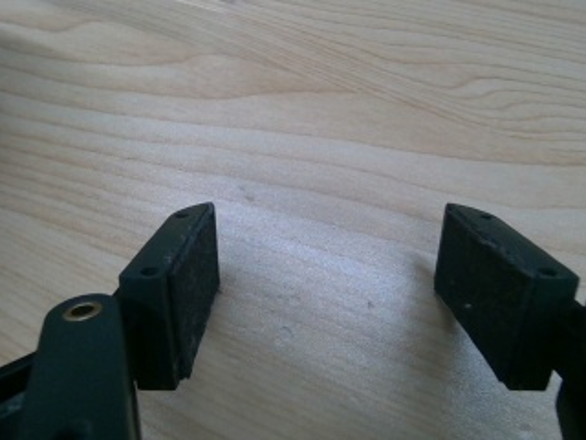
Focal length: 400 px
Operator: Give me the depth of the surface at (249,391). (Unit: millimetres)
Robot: The surface at (249,391) is at a depth of 95 mm.
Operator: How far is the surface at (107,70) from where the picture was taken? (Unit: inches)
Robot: The surface at (107,70) has a depth from the camera of 5.9 in.
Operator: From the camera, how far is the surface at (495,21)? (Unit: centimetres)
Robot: In this image, the depth of the surface at (495,21) is roughly 16.3 cm.
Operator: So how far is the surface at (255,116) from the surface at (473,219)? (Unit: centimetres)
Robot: distance from the surface at (255,116) to the surface at (473,219) is roughly 8.2 cm
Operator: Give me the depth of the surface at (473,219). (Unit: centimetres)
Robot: From the lens, the surface at (473,219) is about 8.4 cm away.
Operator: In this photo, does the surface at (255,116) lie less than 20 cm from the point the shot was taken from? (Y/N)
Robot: Y
